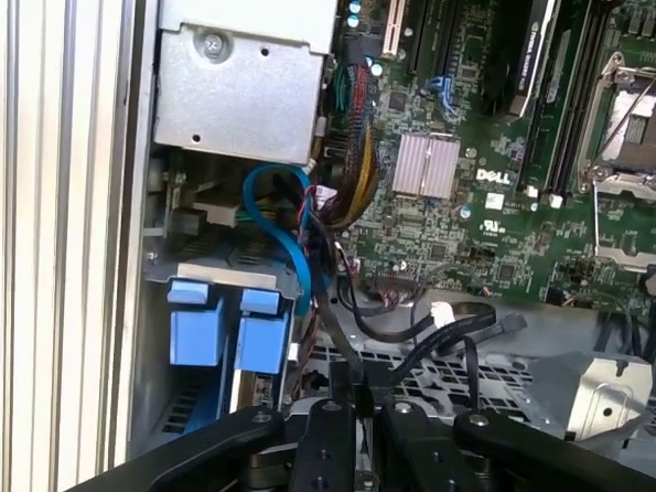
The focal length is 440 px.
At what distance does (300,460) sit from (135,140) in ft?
0.445

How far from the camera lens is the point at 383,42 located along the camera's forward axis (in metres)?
0.300

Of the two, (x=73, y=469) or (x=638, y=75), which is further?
(x=73, y=469)

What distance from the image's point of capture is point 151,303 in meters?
0.207

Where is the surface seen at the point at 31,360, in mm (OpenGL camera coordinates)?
(-252, -97, -363)

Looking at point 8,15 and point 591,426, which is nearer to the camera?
point 591,426

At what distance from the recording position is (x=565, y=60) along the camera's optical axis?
29.2 centimetres

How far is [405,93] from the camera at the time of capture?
0.310 meters

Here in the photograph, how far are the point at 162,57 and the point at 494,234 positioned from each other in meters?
0.265

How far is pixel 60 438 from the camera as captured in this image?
38.0cm

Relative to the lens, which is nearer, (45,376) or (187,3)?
(187,3)

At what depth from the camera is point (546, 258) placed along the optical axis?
34.5cm

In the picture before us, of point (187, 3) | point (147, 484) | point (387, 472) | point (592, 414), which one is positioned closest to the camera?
point (147, 484)

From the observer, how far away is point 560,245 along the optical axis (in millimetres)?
343

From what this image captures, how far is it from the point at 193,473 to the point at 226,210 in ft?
0.541

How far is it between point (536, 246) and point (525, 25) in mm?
166

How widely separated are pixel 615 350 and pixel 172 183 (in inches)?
15.00

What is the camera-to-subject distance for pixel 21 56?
1.022 feet

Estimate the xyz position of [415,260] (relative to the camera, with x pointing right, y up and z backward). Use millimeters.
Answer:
(67, -11, -338)

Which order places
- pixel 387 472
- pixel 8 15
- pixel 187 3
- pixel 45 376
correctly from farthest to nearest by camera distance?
pixel 45 376 > pixel 8 15 > pixel 187 3 > pixel 387 472

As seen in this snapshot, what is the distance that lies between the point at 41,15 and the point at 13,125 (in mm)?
82

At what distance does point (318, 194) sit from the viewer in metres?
0.282

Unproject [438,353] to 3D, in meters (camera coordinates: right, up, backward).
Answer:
(0.089, -0.087, -0.355)
